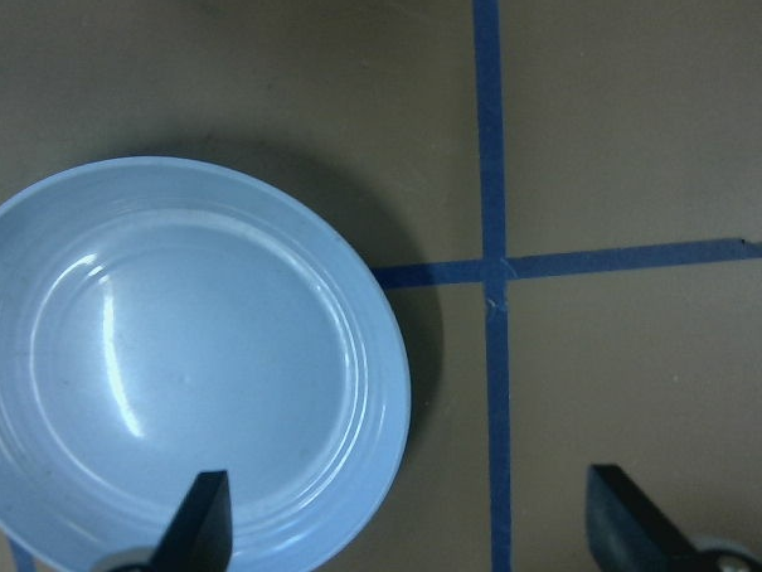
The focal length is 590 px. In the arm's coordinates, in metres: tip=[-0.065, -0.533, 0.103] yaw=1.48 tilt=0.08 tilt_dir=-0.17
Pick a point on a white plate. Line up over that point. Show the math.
White plate: at (166, 323)
Where the gripper would land: (391, 371)
Gap right in the picture ≈ -0.096 m
Gap up in the picture ≈ 0.018 m
Picture right, in the arm's axes = (cos(yaw), sin(yaw)) = (cos(1.48), sin(1.48)) = (0.091, 0.996)
Picture up, in the arm's axes = (-sin(yaw), cos(yaw)) = (-0.996, 0.091)
Move = gap right * picture right + gap up * picture up = -0.096 * (0.091, 0.996) + 0.018 * (-0.996, 0.091) = (-0.027, -0.094) m
Target = tip + move = (-0.065, -0.533) + (-0.027, -0.094) = (-0.092, -0.627) m
Distance to move = sqrt((-0.027)^2 + (-0.094)^2) = 0.098 m
Lined up to begin with (within 0.02 m)? 0.098 >= 0.02, so no
